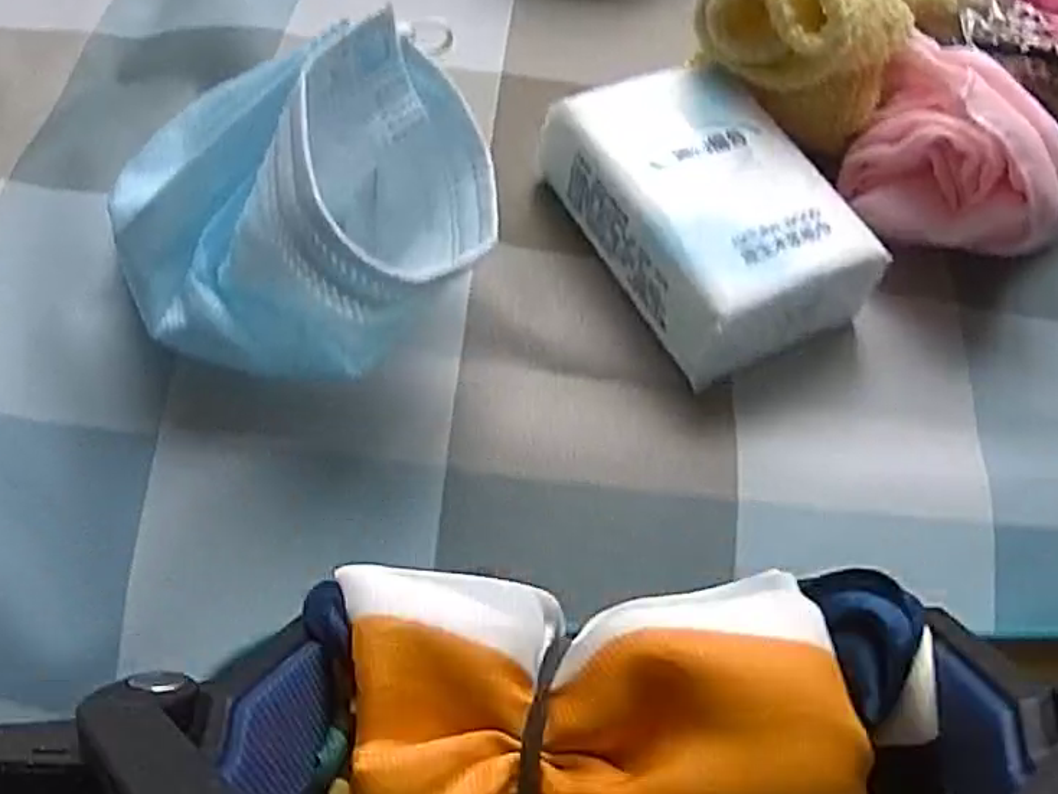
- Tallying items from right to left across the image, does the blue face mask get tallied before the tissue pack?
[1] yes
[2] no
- 2
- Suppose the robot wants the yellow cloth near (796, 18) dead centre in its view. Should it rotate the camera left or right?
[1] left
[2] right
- 2
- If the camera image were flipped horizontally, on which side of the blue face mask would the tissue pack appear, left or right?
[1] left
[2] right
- 1
